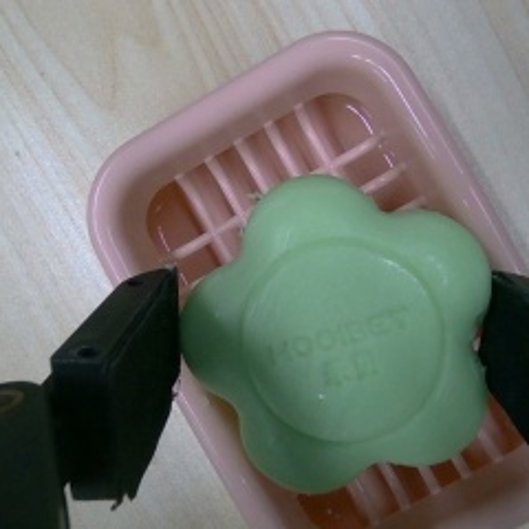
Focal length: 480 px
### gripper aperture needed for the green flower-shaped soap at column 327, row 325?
56 mm

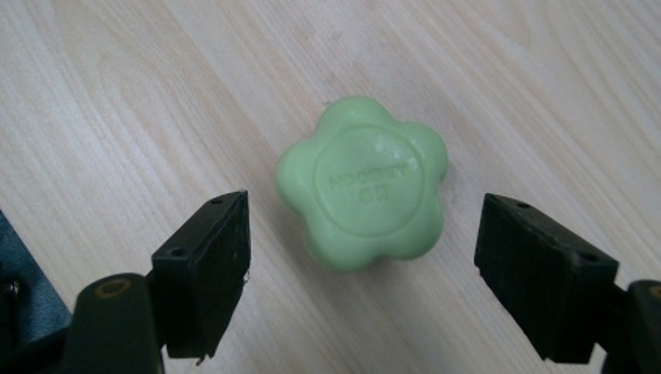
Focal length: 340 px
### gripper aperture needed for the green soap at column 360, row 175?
60 mm

